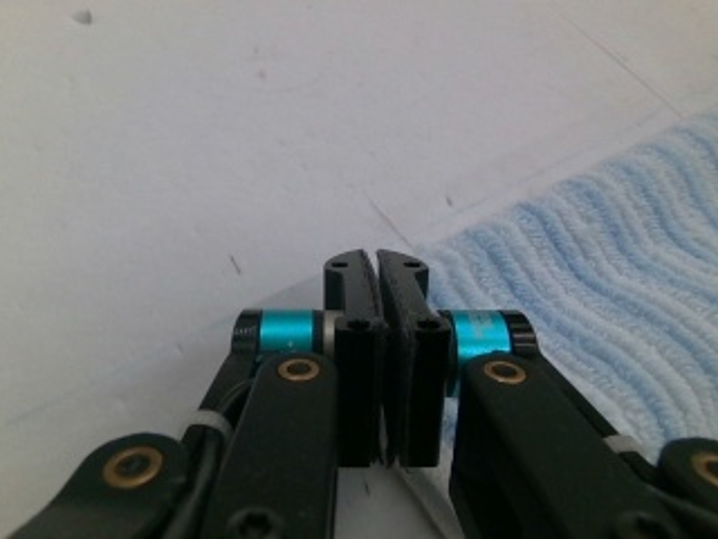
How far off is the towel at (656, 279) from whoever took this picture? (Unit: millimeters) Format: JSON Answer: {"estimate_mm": 134}
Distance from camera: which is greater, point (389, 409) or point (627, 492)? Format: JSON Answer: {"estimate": "point (389, 409)"}
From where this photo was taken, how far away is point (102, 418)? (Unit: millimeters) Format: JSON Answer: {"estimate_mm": 90}
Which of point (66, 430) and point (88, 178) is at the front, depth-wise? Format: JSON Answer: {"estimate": "point (66, 430)"}
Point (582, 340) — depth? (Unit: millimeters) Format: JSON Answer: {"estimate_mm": 108}
